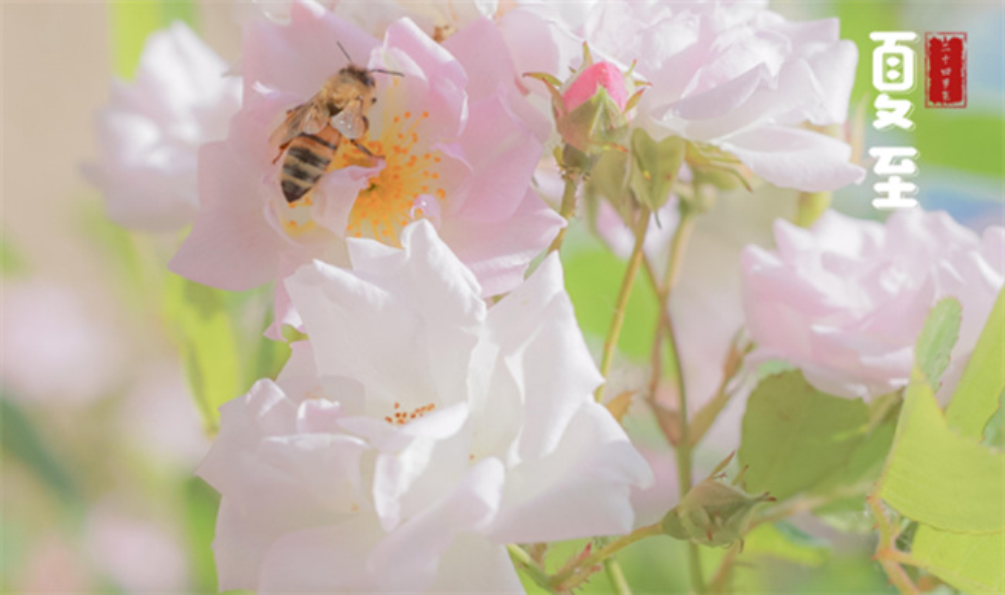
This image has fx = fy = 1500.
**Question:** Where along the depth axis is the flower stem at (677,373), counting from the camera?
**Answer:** About 17.4 cm

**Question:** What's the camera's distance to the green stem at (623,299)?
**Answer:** About 15.3 cm

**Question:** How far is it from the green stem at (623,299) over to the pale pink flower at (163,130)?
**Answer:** About 7.4 cm

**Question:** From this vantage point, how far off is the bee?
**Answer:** About 14.4 cm

